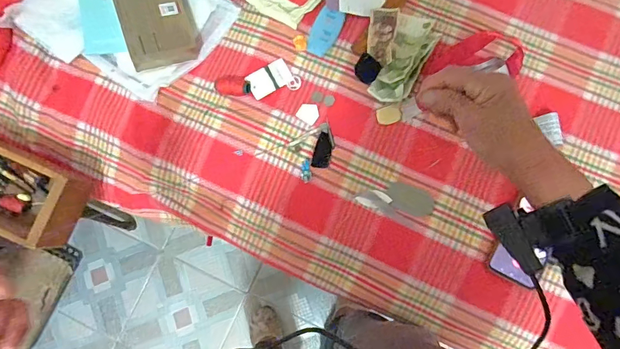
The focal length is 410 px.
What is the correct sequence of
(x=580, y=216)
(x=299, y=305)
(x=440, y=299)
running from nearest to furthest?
(x=580, y=216) → (x=440, y=299) → (x=299, y=305)

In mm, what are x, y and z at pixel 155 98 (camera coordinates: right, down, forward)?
(-253, -126, 666)

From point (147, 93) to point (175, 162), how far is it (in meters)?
0.127

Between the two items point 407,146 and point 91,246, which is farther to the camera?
point 91,246

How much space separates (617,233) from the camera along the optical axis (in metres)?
0.321

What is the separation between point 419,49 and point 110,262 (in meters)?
1.109

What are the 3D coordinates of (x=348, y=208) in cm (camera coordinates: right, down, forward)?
(6.0, 5.3, 63.4)

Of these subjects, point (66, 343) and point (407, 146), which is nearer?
point (407, 146)

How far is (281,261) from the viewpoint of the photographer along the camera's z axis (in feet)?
2.198

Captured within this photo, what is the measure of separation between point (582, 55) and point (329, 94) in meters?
0.418

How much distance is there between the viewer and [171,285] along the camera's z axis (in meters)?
1.248

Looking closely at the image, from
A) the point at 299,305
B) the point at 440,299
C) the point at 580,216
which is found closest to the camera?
the point at 580,216

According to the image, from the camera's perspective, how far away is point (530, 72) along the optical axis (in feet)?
2.160

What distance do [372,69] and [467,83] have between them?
0.284 m

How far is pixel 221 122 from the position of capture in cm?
65.3

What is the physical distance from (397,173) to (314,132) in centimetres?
14.6

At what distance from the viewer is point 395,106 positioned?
0.647 metres

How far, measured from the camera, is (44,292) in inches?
48.81

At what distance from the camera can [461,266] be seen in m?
0.615

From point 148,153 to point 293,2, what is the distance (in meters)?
0.341

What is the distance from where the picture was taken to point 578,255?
340mm

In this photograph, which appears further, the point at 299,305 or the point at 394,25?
the point at 299,305

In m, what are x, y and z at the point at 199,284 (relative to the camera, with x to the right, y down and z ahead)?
(-0.341, 0.341, 1.256)
